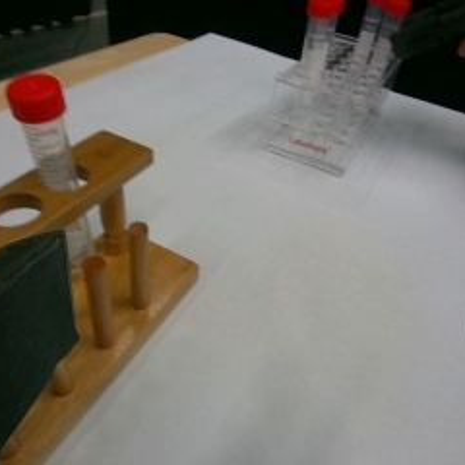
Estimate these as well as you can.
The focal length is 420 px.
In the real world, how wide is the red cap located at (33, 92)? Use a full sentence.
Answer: A gripper closing on the red cap located at (33, 92) needs an opening of about 19 mm.
